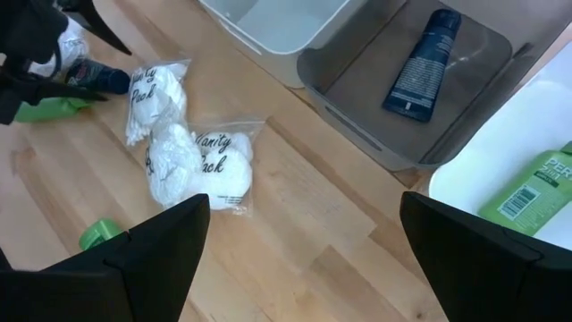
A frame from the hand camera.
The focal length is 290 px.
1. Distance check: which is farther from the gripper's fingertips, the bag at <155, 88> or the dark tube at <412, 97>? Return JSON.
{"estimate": "bag"}
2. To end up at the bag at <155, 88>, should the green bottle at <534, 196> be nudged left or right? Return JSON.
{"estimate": "left"}
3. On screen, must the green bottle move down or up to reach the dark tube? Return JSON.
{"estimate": "up"}
